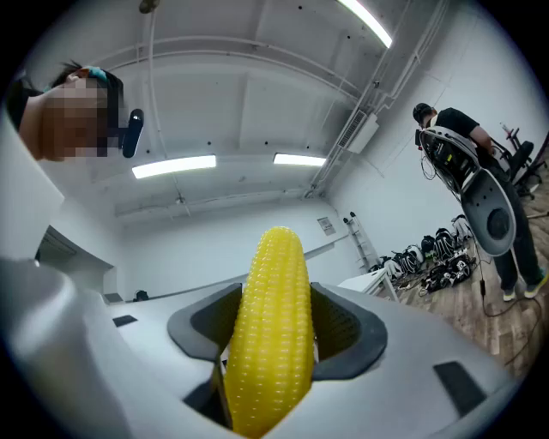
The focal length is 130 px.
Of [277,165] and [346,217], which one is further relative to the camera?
[346,217]

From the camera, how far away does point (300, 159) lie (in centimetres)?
229.7

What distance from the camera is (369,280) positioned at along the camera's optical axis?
966 millimetres

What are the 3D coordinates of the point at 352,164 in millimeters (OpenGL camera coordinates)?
(2138, 1560, -3154)

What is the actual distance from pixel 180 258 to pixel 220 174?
1.863m

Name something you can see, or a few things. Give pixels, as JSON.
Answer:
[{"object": "cob", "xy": [274, 284]}]

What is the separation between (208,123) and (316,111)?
206.8cm

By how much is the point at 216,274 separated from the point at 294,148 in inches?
123.53

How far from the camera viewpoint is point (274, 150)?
8.547 feet

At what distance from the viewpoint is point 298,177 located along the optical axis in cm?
349.8

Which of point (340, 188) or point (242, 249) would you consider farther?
point (340, 188)

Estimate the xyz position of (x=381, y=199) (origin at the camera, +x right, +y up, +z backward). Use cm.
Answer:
(260.3, 50.9, -265.8)

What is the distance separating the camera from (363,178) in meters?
2.979

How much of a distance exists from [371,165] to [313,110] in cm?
194.8

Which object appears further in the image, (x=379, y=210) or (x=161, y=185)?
(x=379, y=210)

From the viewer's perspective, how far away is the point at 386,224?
263.2 centimetres

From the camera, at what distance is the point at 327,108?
83.76 inches

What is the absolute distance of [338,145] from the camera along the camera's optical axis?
98.96 inches
